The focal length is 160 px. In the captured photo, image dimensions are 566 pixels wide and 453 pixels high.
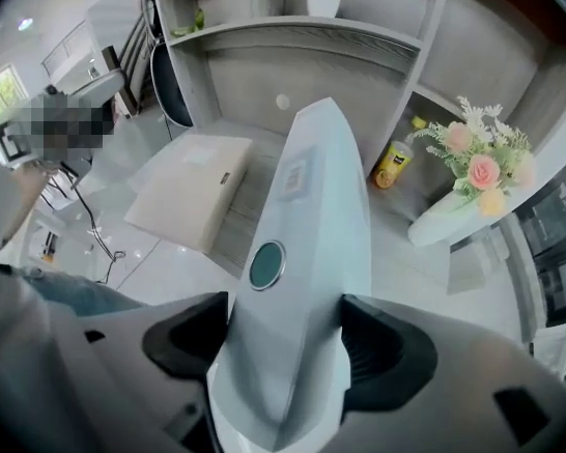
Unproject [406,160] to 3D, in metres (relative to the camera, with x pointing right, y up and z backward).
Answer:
(0.283, 0.150, -0.283)

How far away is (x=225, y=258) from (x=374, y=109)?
48.9 cm

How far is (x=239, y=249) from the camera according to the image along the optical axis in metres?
0.319

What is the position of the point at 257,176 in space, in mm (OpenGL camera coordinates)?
(-69, 135, -409)

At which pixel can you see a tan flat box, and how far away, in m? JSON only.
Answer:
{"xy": [188, 185], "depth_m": 0.322}

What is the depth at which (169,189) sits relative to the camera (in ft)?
1.040

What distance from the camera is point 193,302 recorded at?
0.213 ft

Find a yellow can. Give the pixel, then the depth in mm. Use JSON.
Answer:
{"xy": [393, 165], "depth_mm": 312}

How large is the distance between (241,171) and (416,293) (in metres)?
0.509

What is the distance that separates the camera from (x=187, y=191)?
0.314 meters

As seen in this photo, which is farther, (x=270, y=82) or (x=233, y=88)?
(x=233, y=88)

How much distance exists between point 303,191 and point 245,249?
0.835ft

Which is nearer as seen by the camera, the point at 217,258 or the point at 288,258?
the point at 288,258

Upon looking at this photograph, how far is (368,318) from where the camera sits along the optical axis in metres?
0.056

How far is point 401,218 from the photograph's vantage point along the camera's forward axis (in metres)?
0.348

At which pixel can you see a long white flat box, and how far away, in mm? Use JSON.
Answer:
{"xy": [311, 189], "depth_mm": 89}

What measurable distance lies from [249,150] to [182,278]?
14.12 inches

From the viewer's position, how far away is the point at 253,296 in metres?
0.077

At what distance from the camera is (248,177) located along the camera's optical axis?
0.408 metres
